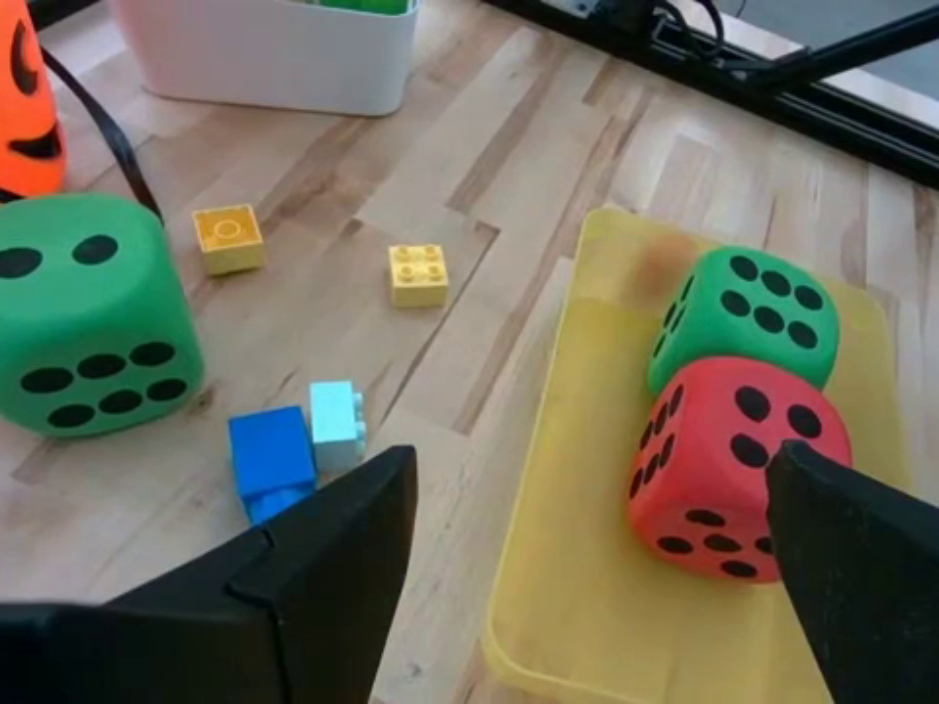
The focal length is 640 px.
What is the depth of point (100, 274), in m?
0.253
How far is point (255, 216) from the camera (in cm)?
39.3
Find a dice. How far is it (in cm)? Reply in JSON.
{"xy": [69, 323], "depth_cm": 24.1}
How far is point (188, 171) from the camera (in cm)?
40.2
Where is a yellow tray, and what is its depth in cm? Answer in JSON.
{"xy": [613, 628], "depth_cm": 29.7}
